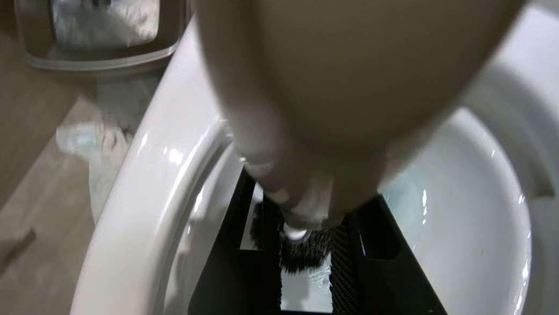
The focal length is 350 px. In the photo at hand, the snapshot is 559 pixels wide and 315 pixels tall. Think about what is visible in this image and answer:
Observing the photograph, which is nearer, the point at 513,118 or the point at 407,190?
the point at 513,118

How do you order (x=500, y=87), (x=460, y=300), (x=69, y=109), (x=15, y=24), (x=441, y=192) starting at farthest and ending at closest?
(x=69, y=109) > (x=15, y=24) > (x=441, y=192) > (x=460, y=300) > (x=500, y=87)

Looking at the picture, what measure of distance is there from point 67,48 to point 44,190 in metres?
0.372

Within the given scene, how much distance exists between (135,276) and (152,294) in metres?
0.018

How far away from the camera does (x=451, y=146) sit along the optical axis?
1.100 ft

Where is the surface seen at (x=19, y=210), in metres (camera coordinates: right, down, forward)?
(-0.470, 0.095, 0.602)

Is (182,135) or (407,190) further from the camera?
(407,190)

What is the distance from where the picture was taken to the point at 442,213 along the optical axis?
35.6 centimetres

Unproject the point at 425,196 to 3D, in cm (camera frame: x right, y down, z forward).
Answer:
(15.4, 4.1, 37.4)

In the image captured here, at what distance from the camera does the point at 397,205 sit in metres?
0.392

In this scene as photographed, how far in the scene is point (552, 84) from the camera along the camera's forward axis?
0.818ft

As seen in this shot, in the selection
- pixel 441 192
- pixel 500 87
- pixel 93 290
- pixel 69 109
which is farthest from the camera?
pixel 69 109

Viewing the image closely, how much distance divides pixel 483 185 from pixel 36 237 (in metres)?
0.687

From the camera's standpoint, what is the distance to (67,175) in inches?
24.34

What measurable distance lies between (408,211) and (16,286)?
0.650 m

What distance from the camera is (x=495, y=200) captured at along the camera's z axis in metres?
0.318

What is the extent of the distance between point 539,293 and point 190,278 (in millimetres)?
276

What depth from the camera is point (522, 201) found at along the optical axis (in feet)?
0.994

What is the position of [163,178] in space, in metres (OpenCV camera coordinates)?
(-0.073, 0.013, 0.215)

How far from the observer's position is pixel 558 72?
0.251m

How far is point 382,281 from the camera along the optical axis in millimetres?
79
